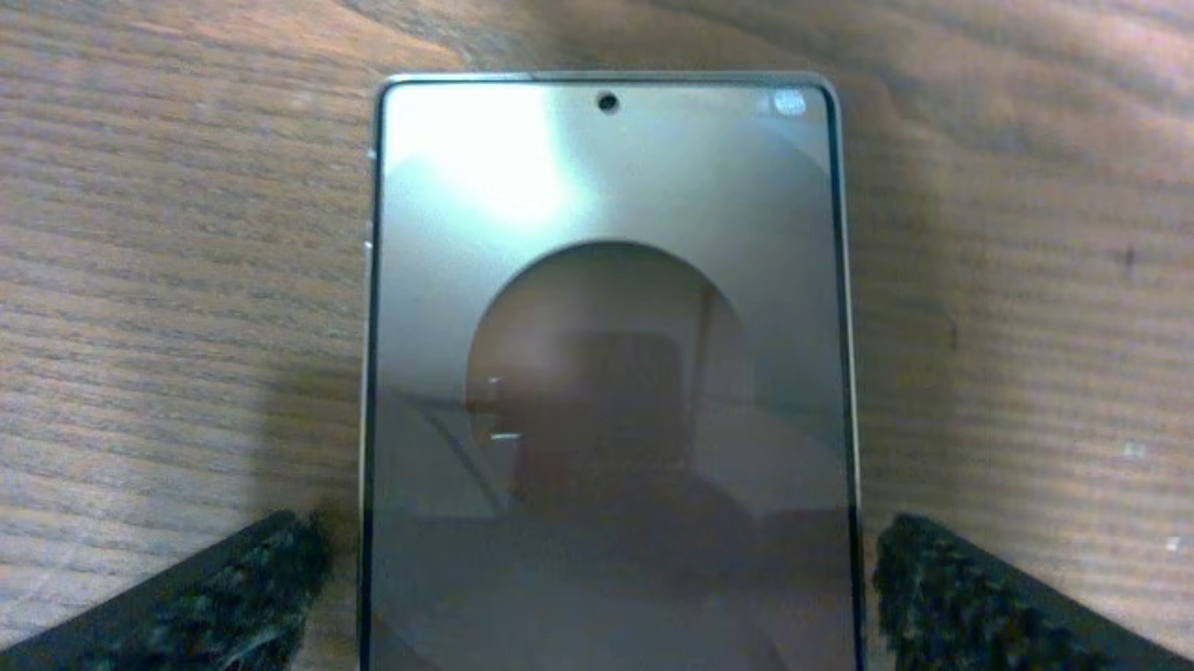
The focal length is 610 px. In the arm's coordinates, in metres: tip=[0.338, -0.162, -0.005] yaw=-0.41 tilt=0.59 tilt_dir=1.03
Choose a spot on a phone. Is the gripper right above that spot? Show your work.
Phone: at (610, 444)
Where the gripper would land: (593, 544)
Offset right in the picture ≈ 0.003 m
Offset up in the picture ≈ 0.016 m
Picture right, in the arm's axes = (cos(yaw), sin(yaw)) = (cos(-0.41), sin(-0.41)) = (0.917, -0.399)
Picture up, in the arm's axes = (-sin(yaw), cos(yaw)) = (0.399, 0.917)
Move = offset right × picture right + offset up × picture up = 0.003 × (0.917, -0.399) + 0.016 × (0.399, 0.917) = (0.009, 0.013) m
New position = tip + move = (0.338, -0.162) + (0.009, 0.013) = (0.347, -0.149) m
Distance to move = √(0.009² + 0.013²) = 0.016 m
Lined up (within 0.02 m)? 0.016 < 0.02, so yes
